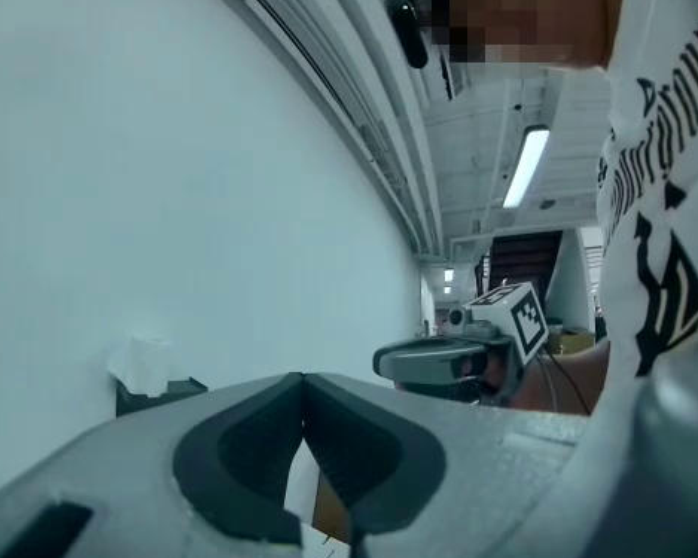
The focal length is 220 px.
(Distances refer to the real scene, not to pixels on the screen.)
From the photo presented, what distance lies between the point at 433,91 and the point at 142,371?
185.8cm

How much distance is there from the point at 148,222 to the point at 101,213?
0.328 ft

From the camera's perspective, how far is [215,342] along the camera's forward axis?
50.5 cm

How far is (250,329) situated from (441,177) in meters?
2.573

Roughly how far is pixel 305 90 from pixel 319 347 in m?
1.353

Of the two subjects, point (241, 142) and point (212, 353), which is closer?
point (212, 353)

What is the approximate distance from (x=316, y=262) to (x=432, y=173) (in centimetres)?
145.2

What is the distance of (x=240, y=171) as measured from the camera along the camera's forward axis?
0.592 meters

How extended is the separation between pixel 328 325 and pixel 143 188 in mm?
918

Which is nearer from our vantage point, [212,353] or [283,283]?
[212,353]

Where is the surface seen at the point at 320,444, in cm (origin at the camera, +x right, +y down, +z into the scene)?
(-1.0, 7.8, 9.3)

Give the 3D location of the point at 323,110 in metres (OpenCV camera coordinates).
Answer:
(-0.115, -1.023, 1.159)

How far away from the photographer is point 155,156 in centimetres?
34.6

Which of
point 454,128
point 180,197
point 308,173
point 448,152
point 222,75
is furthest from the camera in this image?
point 448,152

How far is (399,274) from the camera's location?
2.682 m

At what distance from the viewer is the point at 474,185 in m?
2.472

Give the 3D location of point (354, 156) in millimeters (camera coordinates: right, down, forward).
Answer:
(70, -911, 1563)

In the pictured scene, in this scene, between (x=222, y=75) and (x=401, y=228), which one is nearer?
(x=222, y=75)

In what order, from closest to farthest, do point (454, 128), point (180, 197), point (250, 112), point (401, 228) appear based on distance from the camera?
point (180, 197), point (250, 112), point (454, 128), point (401, 228)

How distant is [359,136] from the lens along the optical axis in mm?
1348

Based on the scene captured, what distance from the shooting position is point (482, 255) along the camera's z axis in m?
4.339

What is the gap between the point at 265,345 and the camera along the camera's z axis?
2.235ft

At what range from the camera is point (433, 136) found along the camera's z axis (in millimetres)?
1799
